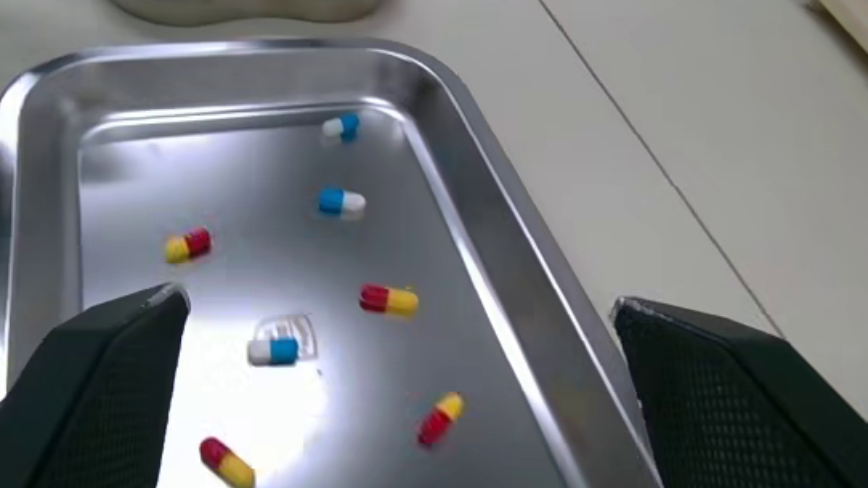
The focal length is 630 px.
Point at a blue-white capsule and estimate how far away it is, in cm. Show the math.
Position in the image: (263, 350)
Endpoints: (247, 353), (297, 350)
Span in the image = sqrt((297 - 247)**2 + (353 - 350)**2) = 50 px
Actual span ~ 1.8 cm
Depth = focal length * actual span / span in the image = 630 * 1.8 / 50 = 22.7 cm
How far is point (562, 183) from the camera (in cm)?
31.2
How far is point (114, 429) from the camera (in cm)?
7.1
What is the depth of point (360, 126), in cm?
31.3
